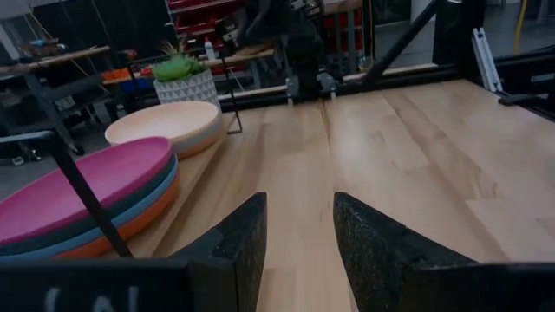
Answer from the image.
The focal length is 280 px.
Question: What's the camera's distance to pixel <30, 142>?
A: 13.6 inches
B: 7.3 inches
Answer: B

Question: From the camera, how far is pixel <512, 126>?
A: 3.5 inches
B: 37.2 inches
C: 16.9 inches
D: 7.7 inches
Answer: C

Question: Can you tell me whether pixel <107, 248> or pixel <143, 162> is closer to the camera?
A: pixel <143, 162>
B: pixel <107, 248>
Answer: B

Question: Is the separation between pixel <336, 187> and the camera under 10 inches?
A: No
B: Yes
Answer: A

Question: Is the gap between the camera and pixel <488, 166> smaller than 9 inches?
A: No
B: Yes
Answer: A

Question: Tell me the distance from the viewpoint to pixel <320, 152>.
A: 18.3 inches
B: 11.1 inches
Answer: A

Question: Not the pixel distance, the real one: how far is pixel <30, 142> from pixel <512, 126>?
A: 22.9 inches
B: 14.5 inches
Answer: A

